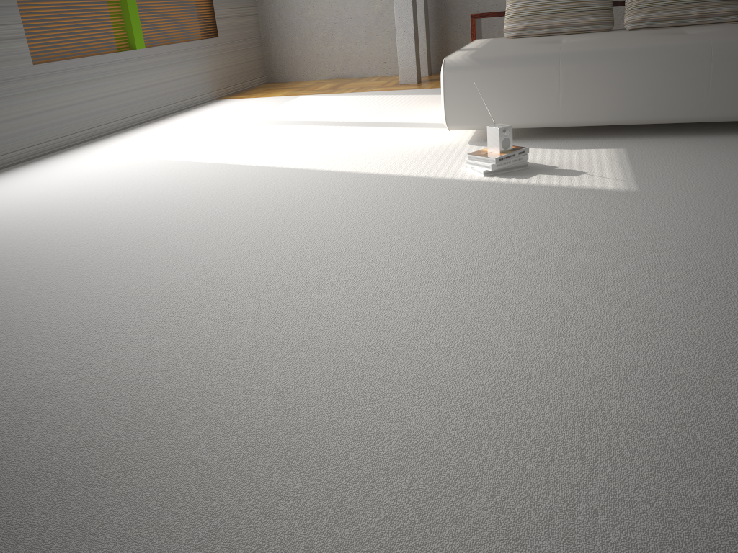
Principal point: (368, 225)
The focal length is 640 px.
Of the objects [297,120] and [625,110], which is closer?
[625,110]

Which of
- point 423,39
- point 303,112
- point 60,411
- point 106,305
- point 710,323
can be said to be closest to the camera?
point 60,411

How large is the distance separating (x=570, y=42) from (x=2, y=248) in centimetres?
348

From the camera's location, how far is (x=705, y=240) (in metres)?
2.18

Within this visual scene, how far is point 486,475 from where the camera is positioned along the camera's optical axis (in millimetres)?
1217

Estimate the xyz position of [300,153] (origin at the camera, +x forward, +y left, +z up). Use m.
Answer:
(4.10, 0.44, 0.46)

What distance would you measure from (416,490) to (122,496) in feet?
1.90

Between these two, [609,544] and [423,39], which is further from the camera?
[423,39]

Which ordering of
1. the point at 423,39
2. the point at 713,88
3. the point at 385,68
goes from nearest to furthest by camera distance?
1. the point at 713,88
2. the point at 423,39
3. the point at 385,68

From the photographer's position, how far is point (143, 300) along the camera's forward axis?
2137 mm

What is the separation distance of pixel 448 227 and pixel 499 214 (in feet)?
0.82

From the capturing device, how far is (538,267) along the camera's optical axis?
6.89 ft

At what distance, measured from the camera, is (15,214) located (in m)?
3.33

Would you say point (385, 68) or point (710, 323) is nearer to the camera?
point (710, 323)

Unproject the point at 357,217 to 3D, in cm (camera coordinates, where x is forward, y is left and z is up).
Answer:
(276, 5, 3)

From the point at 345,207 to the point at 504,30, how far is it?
2642 millimetres

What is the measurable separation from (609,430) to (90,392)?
1244mm

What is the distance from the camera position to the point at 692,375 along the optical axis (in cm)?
146

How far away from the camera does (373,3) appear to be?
7.71 metres

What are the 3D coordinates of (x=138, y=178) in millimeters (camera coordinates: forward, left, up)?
(3847, 1395, 282)

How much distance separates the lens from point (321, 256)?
2368 mm

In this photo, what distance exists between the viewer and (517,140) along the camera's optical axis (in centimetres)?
390

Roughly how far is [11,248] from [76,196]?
32.4 inches
